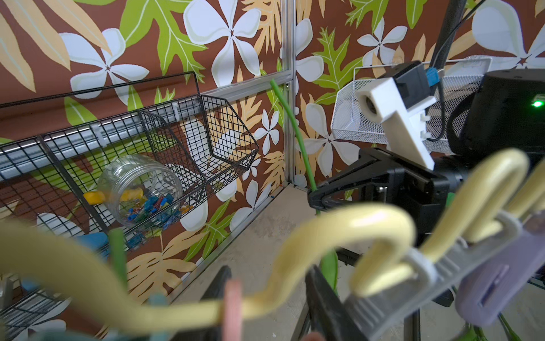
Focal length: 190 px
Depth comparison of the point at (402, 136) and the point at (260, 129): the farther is the point at (260, 129).
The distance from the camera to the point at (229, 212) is 59.1 cm.
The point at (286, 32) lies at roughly 57.0 cm from the camera.
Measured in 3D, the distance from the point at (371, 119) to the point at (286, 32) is 51.6 cm.
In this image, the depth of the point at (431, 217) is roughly 15.9 cm.
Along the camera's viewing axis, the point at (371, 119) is 17.9 cm out.
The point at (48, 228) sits 27.2 cm from the camera.
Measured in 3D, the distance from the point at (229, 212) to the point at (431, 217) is 51.2 cm.
